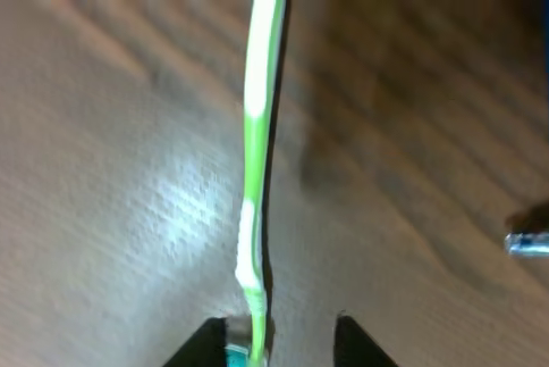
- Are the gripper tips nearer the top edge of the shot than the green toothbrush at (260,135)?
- No
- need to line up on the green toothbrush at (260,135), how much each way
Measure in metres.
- Left: 0.00 m / up: 0.04 m
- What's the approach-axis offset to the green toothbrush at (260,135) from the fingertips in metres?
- Approx. 0.06 m
